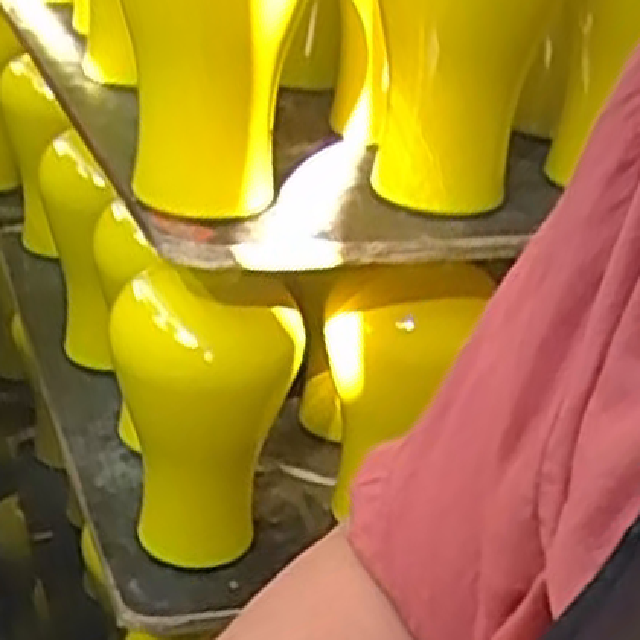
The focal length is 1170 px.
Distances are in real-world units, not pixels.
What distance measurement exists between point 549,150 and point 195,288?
0.23 metres

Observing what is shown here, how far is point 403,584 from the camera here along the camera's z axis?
35.2 centimetres

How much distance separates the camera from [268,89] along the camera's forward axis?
557mm

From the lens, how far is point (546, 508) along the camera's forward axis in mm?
265

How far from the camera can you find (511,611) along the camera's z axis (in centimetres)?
28.8

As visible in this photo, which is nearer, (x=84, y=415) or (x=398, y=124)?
(x=398, y=124)

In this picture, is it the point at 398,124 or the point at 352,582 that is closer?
the point at 352,582

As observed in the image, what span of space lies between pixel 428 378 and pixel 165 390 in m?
0.16

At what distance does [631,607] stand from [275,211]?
38.3 centimetres

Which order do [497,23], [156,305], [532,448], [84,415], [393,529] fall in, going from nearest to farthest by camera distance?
[532,448] < [393,529] < [497,23] < [156,305] < [84,415]

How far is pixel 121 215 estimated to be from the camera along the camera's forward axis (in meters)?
0.75

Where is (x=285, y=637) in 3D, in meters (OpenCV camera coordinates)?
(-0.010, 0.096, 0.347)

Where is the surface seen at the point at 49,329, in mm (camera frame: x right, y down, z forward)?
(-237, 9, 1016)

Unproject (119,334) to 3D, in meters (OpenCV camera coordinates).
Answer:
(-0.111, 0.008, 0.648)

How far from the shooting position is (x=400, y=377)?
68.4 centimetres

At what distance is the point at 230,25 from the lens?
0.56 metres

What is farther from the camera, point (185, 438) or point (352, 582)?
point (185, 438)

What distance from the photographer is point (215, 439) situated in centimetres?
63.6

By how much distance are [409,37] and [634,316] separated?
1.188 feet

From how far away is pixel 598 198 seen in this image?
0.26 metres

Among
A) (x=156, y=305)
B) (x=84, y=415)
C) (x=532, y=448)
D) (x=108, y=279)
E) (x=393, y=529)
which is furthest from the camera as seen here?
(x=84, y=415)

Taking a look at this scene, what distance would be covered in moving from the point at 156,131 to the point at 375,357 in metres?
0.19

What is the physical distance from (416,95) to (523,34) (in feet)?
0.19
